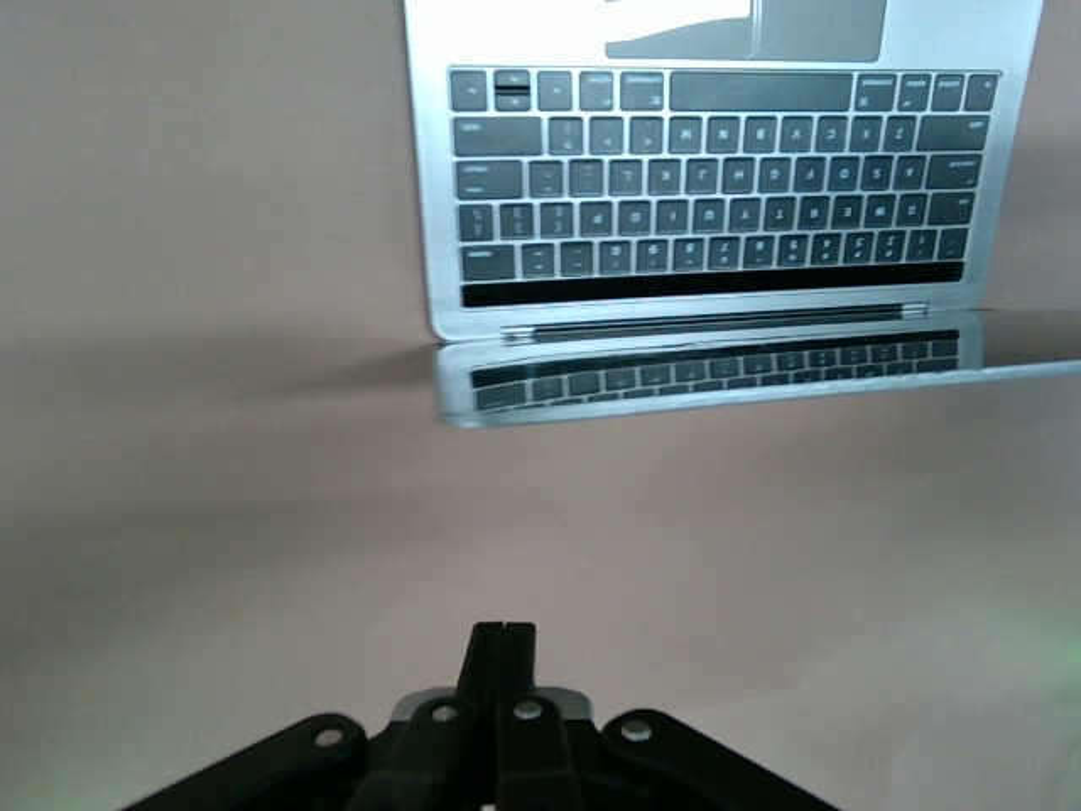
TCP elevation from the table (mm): 187
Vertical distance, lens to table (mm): 319
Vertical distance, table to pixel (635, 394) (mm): 35
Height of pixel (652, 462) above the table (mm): 0
